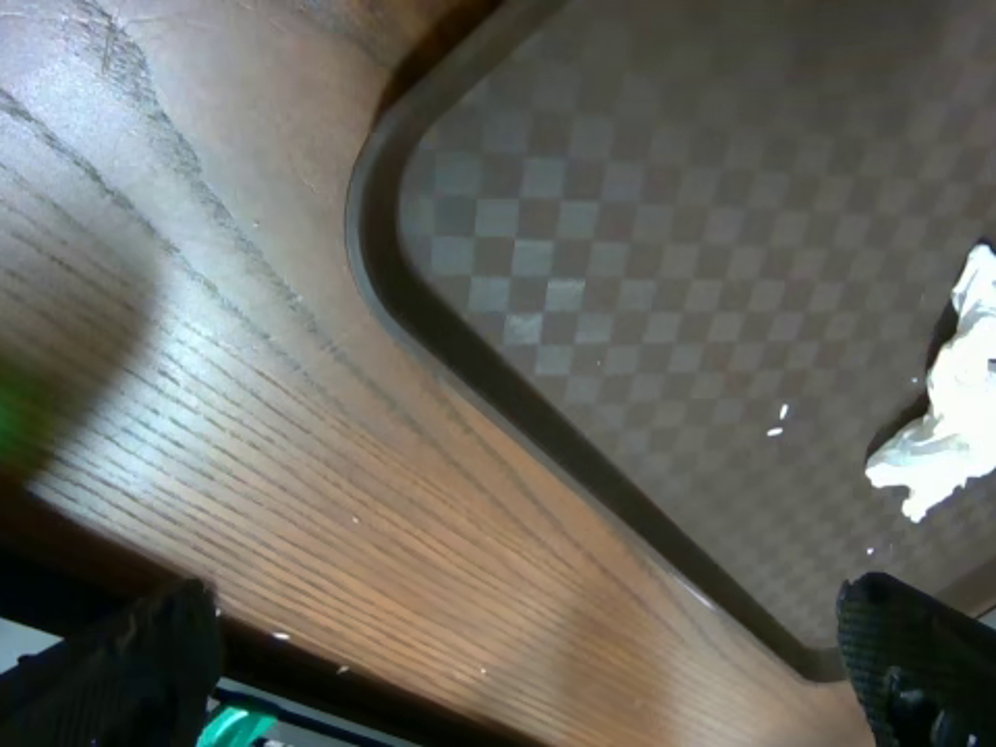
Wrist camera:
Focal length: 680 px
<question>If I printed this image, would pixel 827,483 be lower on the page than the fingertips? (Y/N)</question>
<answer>N.</answer>
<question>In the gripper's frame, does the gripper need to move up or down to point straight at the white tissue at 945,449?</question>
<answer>Down.</answer>
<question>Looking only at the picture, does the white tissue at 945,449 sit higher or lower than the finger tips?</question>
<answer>Higher.</answer>
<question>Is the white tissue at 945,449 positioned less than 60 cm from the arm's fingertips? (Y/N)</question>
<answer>Y.</answer>
